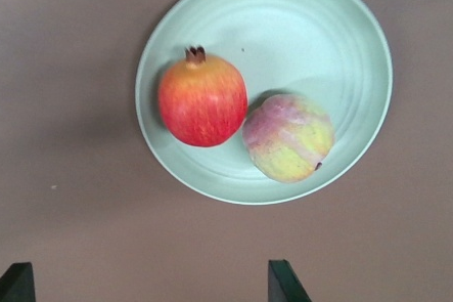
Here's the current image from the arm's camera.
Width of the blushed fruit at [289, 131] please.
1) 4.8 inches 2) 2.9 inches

2

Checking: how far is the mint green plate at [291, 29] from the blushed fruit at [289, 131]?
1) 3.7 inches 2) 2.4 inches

1

